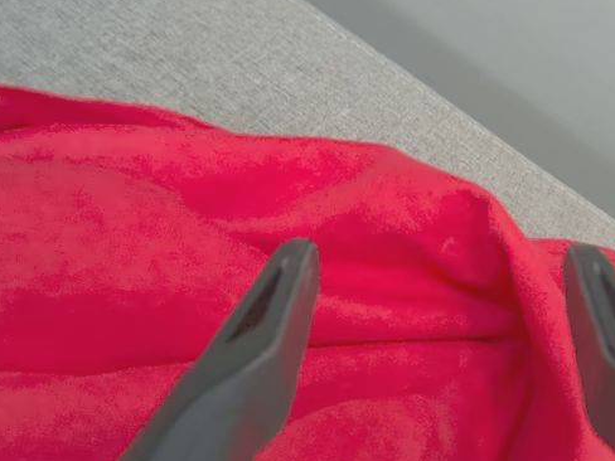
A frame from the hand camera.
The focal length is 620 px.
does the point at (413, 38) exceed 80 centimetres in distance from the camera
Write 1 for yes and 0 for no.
0
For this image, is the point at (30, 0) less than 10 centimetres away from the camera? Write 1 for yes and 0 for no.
0
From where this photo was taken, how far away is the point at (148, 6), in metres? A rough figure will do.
approximately 0.24 metres
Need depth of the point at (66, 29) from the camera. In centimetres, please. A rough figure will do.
approximately 22 centimetres
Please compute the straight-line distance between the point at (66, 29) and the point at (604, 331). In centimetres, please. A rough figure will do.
approximately 20 centimetres
